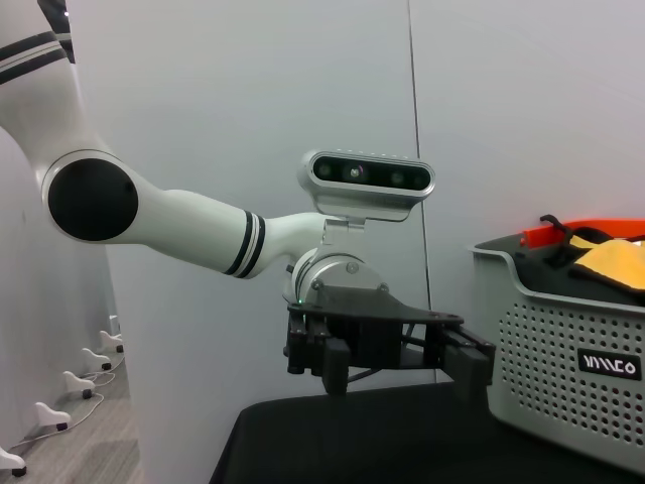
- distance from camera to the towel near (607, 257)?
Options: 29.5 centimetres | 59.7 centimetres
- 59.7 centimetres
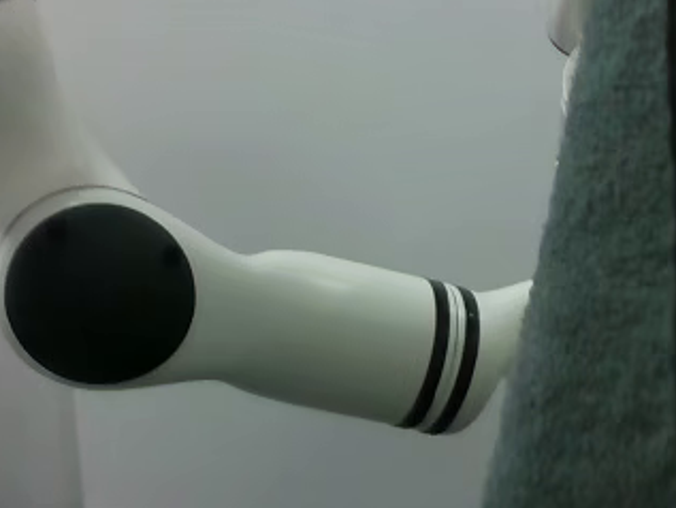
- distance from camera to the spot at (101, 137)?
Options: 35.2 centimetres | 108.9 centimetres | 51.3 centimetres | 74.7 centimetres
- 74.7 centimetres
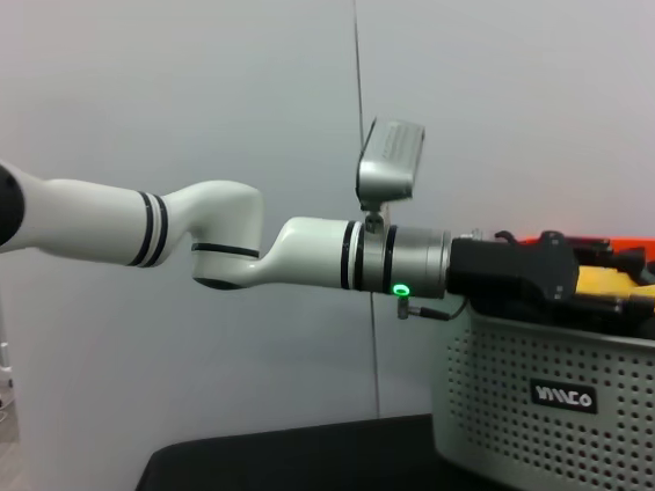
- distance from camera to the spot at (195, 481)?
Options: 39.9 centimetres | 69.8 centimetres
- 69.8 centimetres
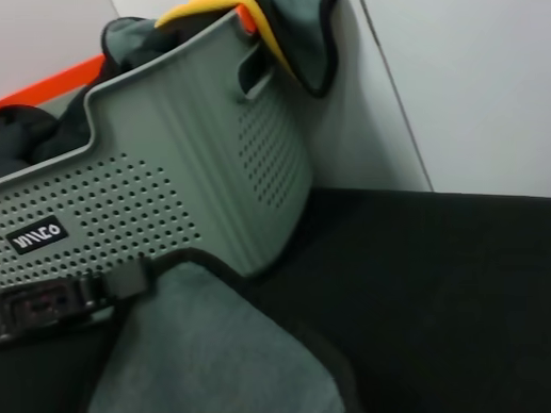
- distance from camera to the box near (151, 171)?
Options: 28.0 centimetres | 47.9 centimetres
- 47.9 centimetres
